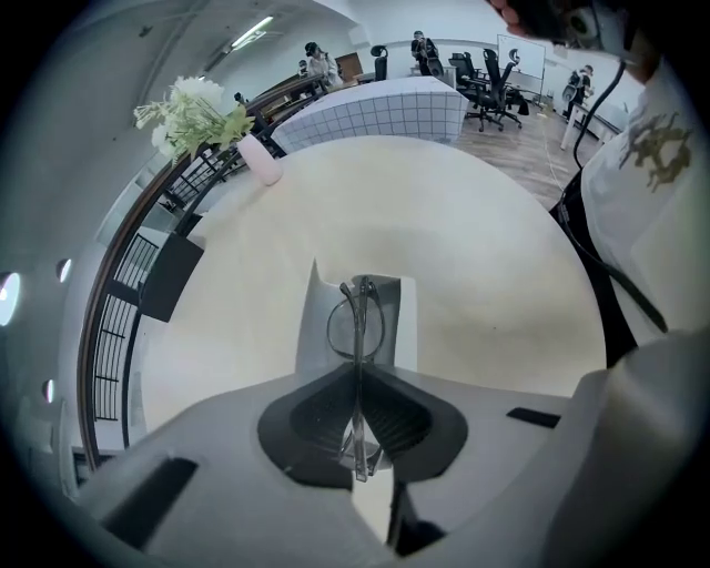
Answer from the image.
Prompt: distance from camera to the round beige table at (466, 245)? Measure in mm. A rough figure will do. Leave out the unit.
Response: 174

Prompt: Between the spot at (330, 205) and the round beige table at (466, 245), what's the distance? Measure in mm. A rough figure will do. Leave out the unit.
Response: 205

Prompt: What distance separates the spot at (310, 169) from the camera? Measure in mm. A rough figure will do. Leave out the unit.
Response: 330

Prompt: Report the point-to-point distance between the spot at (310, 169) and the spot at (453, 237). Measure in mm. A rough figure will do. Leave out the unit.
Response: 333

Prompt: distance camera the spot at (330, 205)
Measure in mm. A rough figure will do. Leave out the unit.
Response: 254

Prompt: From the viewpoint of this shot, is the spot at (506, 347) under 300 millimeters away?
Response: yes

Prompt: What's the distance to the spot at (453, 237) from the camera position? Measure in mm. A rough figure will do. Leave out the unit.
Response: 182

